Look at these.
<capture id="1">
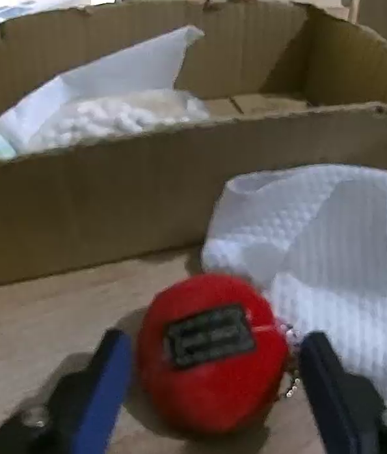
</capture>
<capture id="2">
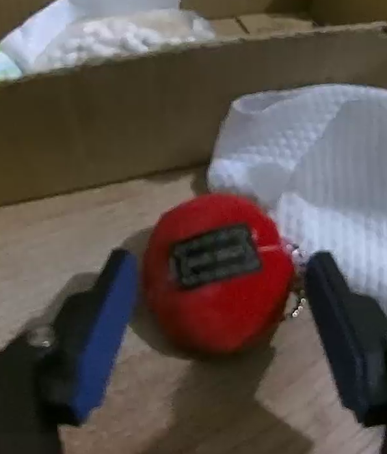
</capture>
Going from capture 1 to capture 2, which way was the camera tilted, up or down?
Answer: down
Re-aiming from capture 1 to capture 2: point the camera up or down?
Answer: down
